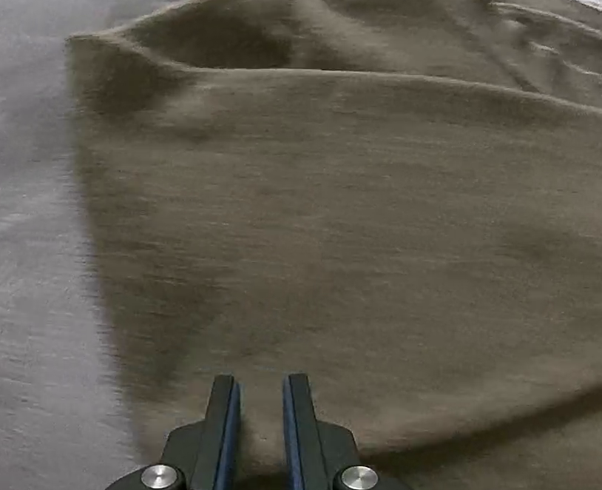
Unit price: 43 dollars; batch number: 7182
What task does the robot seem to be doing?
Handling or folding cloth
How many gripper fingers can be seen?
There are two gripper fingers.
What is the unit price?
The unit price is 43 dollars.
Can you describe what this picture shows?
A dark two-fingered gripper is over a brownish piece of fabric with some folds, lying on a plain grey surface.
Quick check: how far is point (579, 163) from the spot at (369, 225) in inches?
around 4.0 inches
